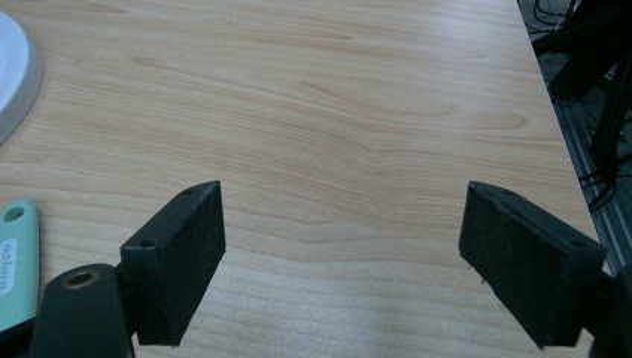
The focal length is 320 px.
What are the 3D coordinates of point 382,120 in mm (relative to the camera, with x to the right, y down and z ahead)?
(40, -36, 192)

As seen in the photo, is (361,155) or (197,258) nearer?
(197,258)

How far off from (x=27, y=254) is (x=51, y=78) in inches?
4.99

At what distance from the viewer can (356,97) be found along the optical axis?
0.203 metres

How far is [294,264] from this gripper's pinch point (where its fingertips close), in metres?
0.045

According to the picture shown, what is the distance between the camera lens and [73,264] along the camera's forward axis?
0.451 ft

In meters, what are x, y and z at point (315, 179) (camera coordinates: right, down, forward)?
(0.000, 0.000, 0.167)

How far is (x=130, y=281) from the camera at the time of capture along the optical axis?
0.210 ft

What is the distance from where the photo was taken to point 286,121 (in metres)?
0.189

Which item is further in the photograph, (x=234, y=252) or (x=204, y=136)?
(x=204, y=136)

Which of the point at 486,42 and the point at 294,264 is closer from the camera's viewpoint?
the point at 294,264

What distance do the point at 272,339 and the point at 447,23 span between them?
0.259 m

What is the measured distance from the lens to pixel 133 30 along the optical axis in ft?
0.766

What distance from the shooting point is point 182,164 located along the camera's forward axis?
0.169 meters

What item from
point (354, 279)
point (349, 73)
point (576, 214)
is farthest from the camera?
point (349, 73)

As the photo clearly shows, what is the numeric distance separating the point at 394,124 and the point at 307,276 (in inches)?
4.07

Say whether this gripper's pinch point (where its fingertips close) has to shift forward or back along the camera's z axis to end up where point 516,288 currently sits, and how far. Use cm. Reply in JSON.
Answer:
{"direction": "back", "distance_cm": 3.5}

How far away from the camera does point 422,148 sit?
7.15 inches

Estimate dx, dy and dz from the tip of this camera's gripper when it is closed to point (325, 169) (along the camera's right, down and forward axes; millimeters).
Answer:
(-3, -14, 58)

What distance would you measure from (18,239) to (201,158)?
3.26 inches

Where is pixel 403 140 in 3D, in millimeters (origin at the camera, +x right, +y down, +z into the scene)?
(50, -22, 184)

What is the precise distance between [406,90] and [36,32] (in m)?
0.261

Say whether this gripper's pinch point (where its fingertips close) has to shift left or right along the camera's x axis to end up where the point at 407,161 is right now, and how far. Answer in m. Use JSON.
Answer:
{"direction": "right", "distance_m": 0.041}

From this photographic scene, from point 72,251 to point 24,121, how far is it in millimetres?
95

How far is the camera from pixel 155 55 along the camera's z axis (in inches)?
8.58

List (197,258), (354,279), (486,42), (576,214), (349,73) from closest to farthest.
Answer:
1. (197,258)
2. (354,279)
3. (576,214)
4. (349,73)
5. (486,42)

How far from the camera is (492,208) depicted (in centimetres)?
8.3
